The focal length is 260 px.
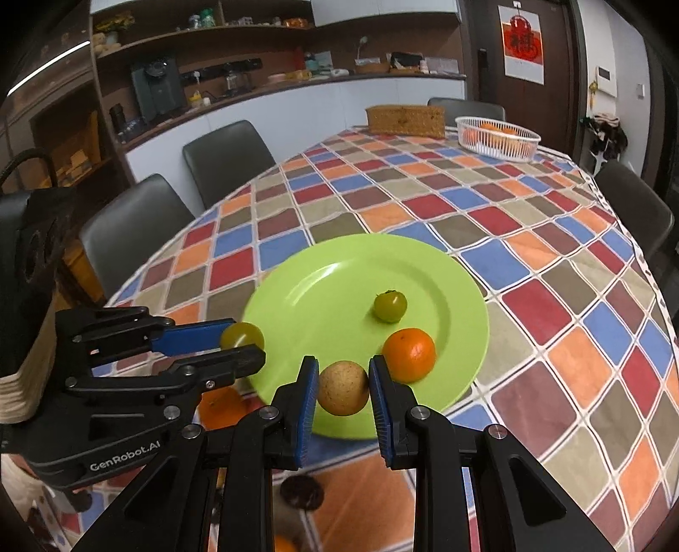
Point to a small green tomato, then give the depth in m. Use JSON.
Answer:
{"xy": [389, 305], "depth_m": 0.215}

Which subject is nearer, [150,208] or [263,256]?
[263,256]

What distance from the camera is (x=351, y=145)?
0.684 meters

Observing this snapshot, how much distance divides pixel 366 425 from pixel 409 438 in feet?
0.306

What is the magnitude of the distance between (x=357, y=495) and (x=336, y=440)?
0.044 m

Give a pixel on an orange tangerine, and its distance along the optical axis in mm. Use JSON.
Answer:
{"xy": [410, 353], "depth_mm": 168}

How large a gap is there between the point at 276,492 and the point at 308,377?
11.8cm

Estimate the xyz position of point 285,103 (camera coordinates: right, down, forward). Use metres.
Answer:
(-0.315, -1.033, 1.135)

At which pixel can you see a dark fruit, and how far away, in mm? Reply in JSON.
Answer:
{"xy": [302, 491], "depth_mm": 124}

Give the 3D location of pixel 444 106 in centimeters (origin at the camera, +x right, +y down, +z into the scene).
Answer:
(43.7, -80.0, 85.7)

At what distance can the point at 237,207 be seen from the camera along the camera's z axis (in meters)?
0.473

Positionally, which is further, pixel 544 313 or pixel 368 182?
pixel 368 182

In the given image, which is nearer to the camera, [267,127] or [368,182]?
[368,182]

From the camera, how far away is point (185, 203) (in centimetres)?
85.8

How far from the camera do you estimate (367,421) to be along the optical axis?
15.7 centimetres

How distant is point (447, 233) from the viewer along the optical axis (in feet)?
1.034

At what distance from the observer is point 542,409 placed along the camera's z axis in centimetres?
14.7

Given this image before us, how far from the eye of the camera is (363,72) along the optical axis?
1432mm

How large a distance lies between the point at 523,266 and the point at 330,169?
0.447 meters

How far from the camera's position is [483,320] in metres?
0.195

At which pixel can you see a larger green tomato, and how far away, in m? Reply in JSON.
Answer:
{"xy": [242, 334], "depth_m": 0.146}

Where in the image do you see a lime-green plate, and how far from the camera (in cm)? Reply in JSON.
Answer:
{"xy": [331, 297], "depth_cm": 25.8}

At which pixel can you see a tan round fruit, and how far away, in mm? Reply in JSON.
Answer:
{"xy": [343, 387], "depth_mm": 115}
